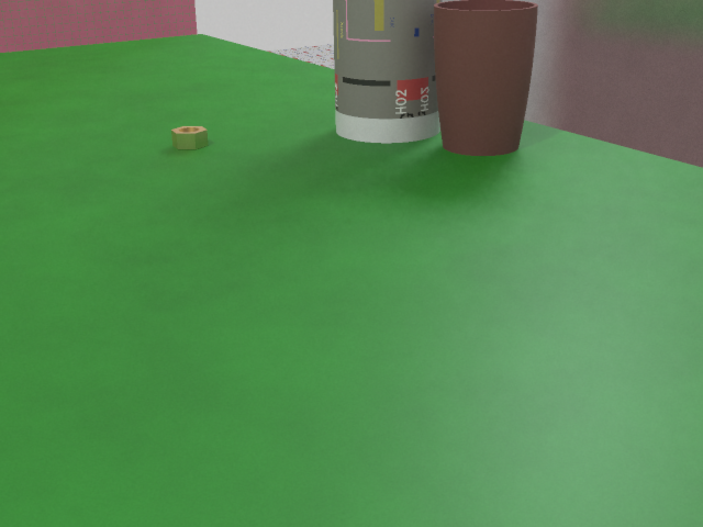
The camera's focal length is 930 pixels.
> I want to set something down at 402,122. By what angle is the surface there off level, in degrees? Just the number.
89
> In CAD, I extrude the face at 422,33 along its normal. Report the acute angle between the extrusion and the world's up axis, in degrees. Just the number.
90
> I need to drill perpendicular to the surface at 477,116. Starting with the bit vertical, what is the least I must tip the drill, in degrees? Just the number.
83
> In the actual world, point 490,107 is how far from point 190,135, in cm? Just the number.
17.9
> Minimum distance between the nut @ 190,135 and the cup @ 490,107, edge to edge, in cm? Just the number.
14.1
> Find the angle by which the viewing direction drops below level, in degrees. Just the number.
22
